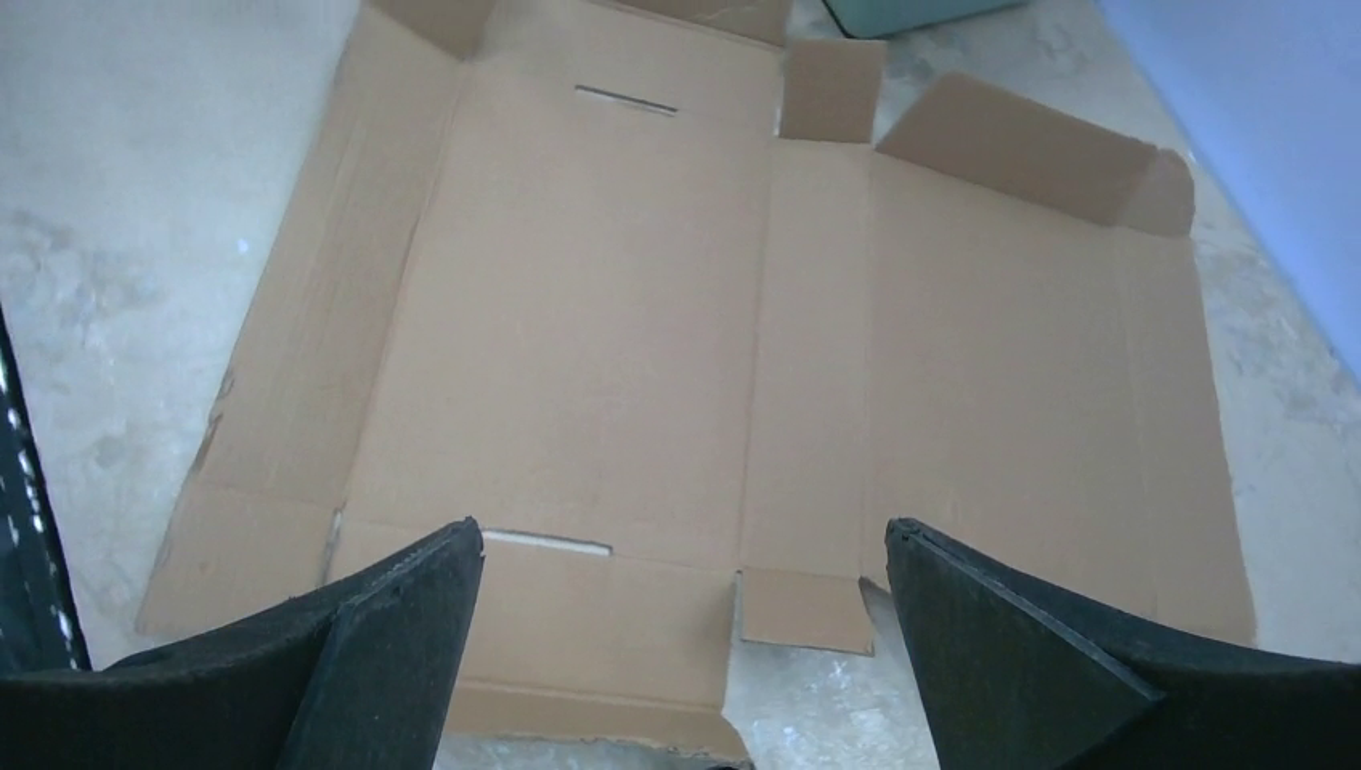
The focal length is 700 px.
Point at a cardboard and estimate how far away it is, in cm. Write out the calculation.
Location: (673, 337)
Opposite edges: (243, 327), (1216, 429)
Span in the image = sqrt((1216 - 243)^2 + (429 - 327)^2) = 978 px
Real span: about 53.4 cm
Distance = focal length * real span / span in the image = 700 * 53.4 / 978 = 38.2 cm
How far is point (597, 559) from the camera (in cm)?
32.1
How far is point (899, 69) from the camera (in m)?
0.464
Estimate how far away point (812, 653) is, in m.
0.328
